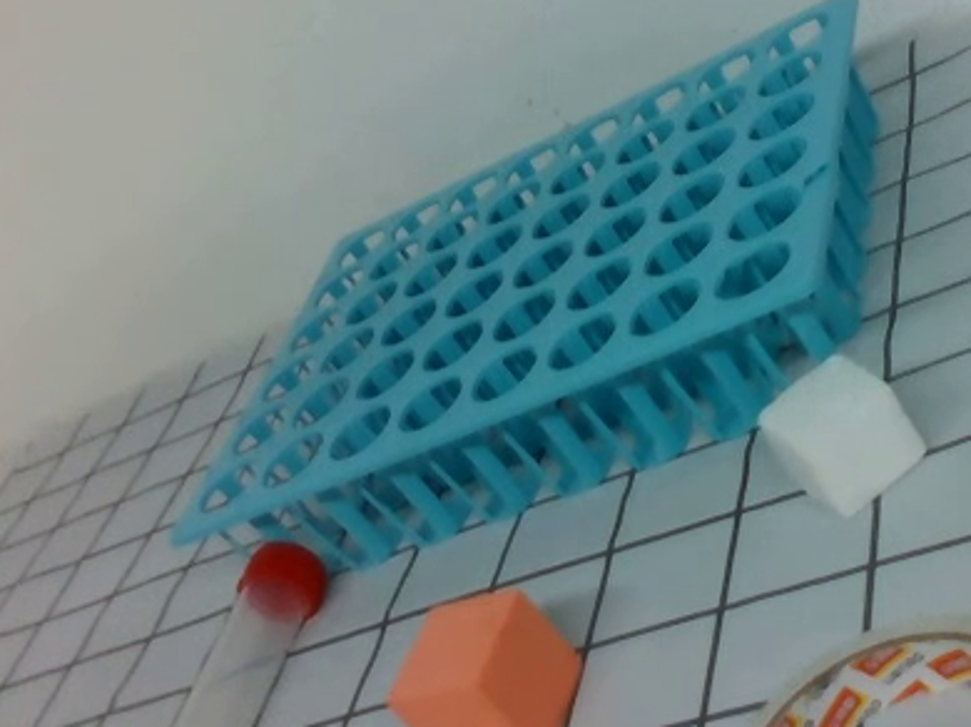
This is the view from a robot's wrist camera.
**Question:** After turning the printed photo 180 degrees, which side of the red cap located at (285, 581) is the tape roll located at (910, 663) on, left or right?
A. left
B. right
**Answer:** A. left

**Question:** Were the red cap located at (285, 581) and the tape roll located at (910, 663) swapped, would the camera then see the tape roll located at (910, 663) to the right or left of the red cap located at (285, 581)?
A. right
B. left
**Answer:** B. left

